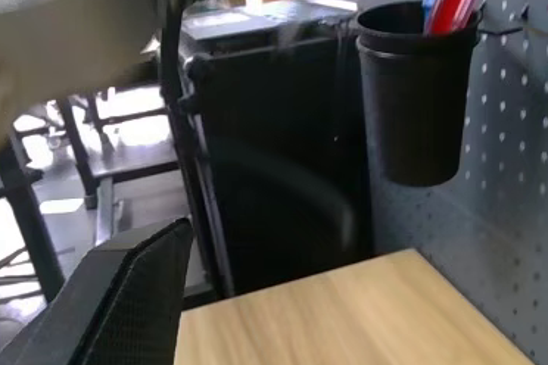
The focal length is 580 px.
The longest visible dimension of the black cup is 127 millimetres.
